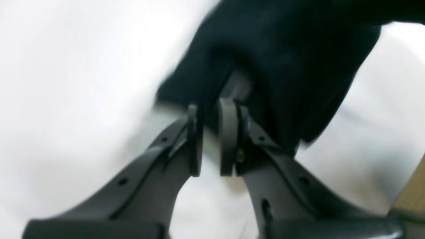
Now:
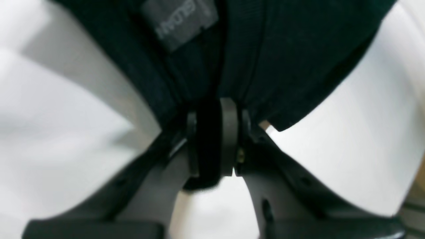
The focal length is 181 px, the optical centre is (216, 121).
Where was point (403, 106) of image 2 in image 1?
[385, 127]
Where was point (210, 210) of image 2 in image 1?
[225, 197]
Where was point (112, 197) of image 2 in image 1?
on the gripper
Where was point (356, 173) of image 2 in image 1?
[341, 180]
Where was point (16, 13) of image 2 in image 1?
[123, 80]
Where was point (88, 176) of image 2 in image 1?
hidden
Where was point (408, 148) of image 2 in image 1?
[392, 162]
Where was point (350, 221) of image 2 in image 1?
on the gripper
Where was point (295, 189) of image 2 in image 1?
on the gripper
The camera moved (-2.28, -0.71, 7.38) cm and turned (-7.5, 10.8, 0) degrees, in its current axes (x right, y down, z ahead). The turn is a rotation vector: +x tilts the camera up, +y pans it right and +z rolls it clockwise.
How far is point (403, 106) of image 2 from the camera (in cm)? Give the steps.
Same point in image 1: (385, 127)
Lens distortion: too large to triangulate
Estimated depth ~ 17.1 cm
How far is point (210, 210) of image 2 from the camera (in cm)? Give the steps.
Same point in image 1: (225, 197)
Lens distortion: small
Without the rotation = (225, 197) rotated by (7.5, -10.8, 0) degrees = (191, 171)
Disparity in y = 171 - 210 = -39 px
Pixels from centre = 171 - 121 = 50 px
Depth = (focal length * move down - pixels from centre * move ahead) / disparity = (181 * (-0.71) - 50 * 7.38) / (-39) = (-128.51 - 369) / (-39) = -497.51 / (-39) = 12.8 cm
